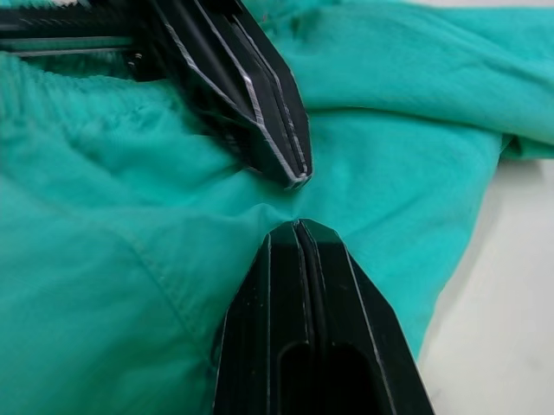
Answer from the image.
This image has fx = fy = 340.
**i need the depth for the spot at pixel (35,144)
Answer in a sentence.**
The image puts the spot at pixel (35,144) at a depth of 88 mm.

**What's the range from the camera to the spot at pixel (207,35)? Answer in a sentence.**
Seen from the camera, the spot at pixel (207,35) lies at a depth of 99 mm.

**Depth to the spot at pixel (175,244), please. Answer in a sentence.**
The distance between the camera and the spot at pixel (175,244) comes out to 78 mm.

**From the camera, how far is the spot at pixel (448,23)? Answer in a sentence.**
From the viewpoint of this photo, the spot at pixel (448,23) is 130 mm away.

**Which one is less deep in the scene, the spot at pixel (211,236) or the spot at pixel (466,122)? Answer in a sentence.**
When the spot at pixel (211,236) and the spot at pixel (466,122) are compared by distance to the camera, the closer is the spot at pixel (211,236).

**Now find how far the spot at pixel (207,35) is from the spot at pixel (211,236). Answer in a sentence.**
The real-world distance between the spot at pixel (211,236) and the spot at pixel (207,35) is approximately 59 mm.

